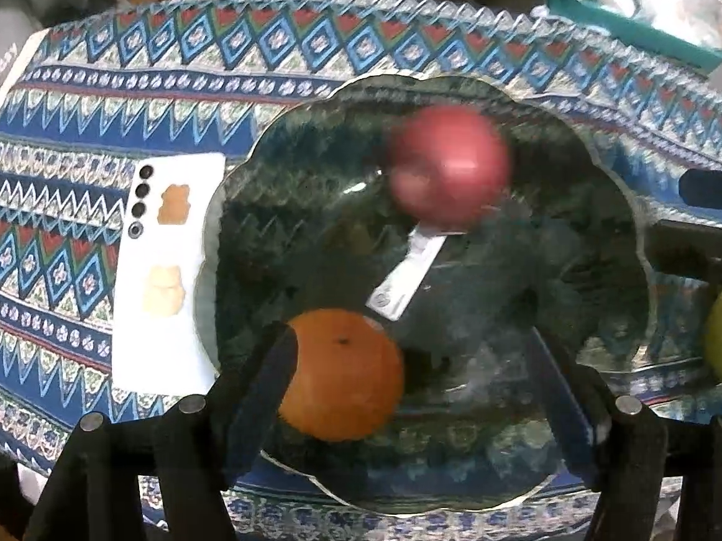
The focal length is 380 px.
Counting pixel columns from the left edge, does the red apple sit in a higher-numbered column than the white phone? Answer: yes
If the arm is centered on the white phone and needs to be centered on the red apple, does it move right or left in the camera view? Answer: right
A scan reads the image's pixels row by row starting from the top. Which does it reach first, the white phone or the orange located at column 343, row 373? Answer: the white phone
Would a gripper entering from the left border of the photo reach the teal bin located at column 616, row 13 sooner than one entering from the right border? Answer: no
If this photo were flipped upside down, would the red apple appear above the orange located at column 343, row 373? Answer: no
